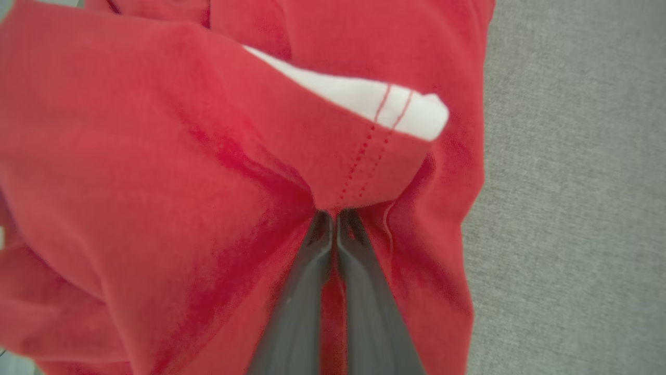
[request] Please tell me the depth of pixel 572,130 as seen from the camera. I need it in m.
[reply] 0.113 metres
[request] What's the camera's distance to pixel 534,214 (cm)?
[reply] 11.2 centimetres
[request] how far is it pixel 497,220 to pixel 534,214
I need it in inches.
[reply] 0.6 inches
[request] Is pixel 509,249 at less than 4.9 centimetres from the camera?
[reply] nope
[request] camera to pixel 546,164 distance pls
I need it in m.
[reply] 0.113 metres
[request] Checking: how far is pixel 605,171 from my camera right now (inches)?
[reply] 4.3 inches
